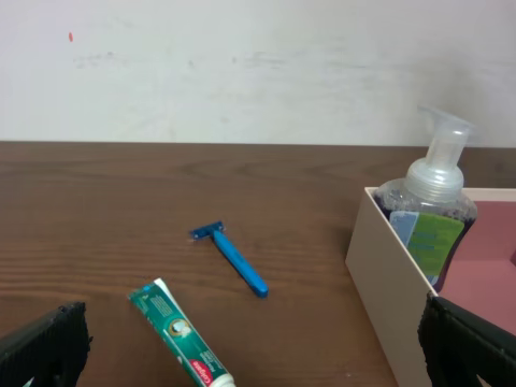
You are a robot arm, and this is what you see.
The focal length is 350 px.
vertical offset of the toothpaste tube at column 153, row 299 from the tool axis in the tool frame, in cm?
down 14.0 cm
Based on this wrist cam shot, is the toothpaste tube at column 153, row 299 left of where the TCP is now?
yes
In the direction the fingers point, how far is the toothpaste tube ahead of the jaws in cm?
approximately 15.8 cm
